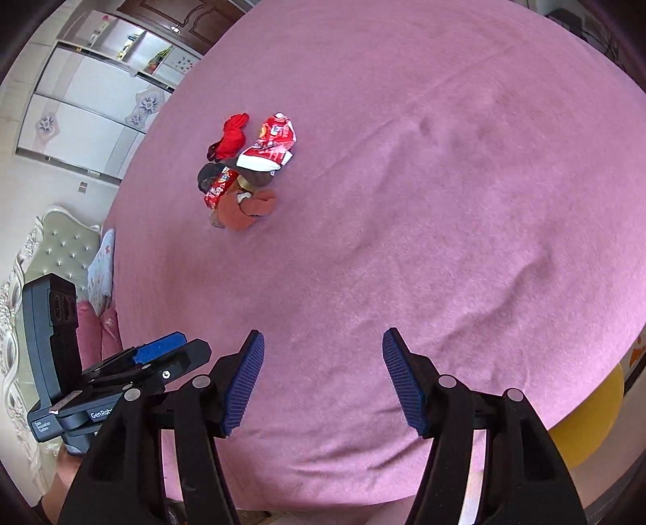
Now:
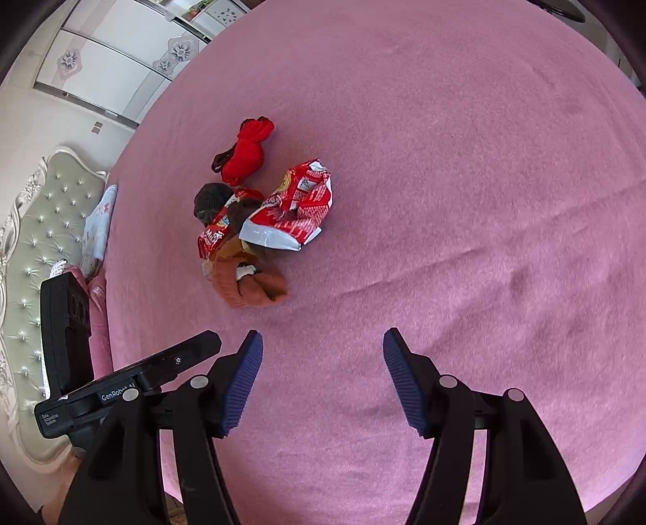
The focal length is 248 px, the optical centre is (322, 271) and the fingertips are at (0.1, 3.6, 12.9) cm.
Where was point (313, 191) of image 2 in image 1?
[281, 130]
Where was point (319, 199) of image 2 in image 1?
[286, 135]
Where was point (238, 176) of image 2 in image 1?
[229, 150]
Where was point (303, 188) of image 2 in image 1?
[275, 133]
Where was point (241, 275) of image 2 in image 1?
[241, 199]
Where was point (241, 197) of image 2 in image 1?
[233, 159]
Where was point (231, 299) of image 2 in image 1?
[236, 219]
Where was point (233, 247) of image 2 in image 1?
[233, 190]
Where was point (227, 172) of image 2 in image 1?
[220, 150]
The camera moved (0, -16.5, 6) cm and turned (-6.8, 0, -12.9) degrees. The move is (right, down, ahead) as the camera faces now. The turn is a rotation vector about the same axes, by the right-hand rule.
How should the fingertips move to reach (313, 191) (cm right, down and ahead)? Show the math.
Same point in image 1: (281, 130)
Lens distortion: too large to triangulate
Depth ≈ 22.1 cm
Right of the camera ≈ -0.8 cm
Down from the camera ≈ -7.4 cm
From the fingertips = (right, down, depth) − fingertips = (-0.8, -7.4, 22.1) − (0.1, 3.6, 12.9) = (-0.9, -11.0, 9.2) cm
Is that point where the fingertips would close? no
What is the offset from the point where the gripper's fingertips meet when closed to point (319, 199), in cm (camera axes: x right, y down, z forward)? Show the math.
Same point in image 1: (286, 135)
Lens distortion: too large to triangulate
Depth ≈ 22.7 cm
Right of the camera ≈ -0.3 cm
Down from the camera ≈ -6.8 cm
From the fingertips = (right, down, depth) − fingertips = (-0.3, -6.8, 22.7) − (0.1, 3.6, 12.9) = (-0.4, -10.4, 9.8) cm
Is that point where the fingertips would close? no
